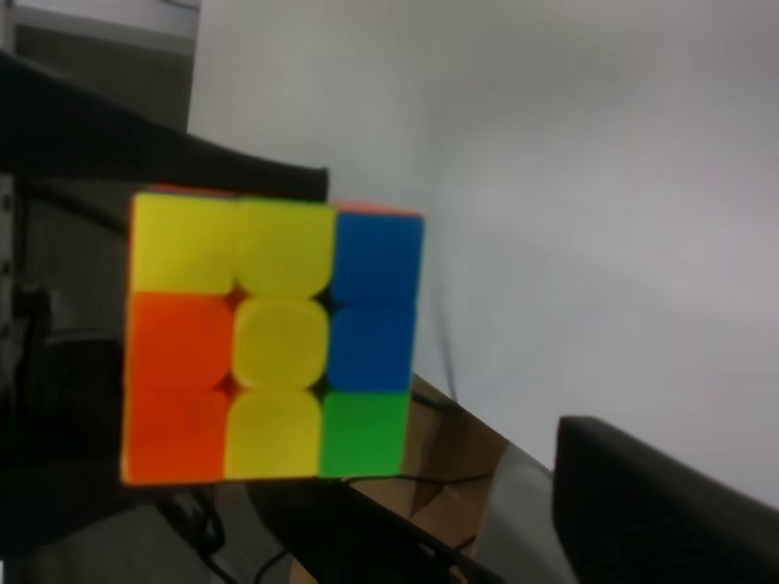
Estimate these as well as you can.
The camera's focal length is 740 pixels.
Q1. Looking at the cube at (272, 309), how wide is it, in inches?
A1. Around 1.9 inches, I'd say.

